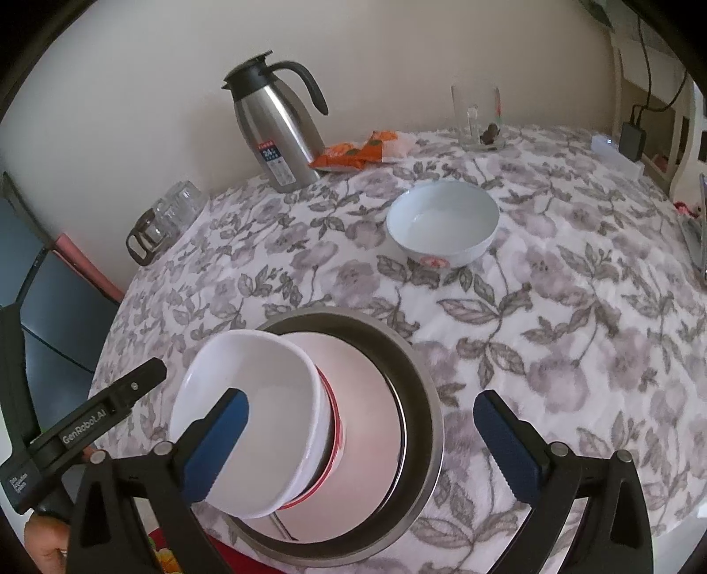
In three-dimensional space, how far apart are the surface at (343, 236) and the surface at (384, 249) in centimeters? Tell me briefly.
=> roughly 6.9 cm
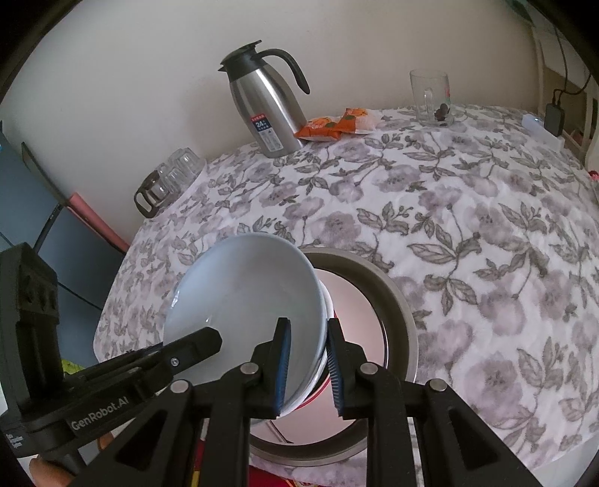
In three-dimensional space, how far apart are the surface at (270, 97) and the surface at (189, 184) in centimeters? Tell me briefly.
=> roughly 37.3 cm
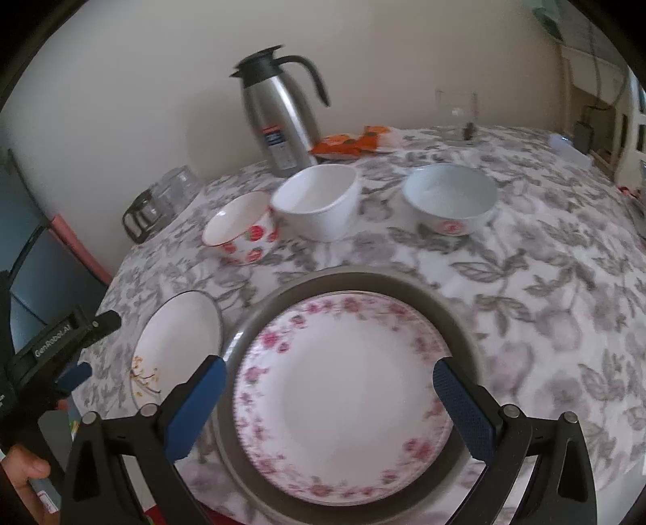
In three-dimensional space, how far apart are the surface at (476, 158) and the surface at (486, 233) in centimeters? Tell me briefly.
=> roughly 20.0 cm
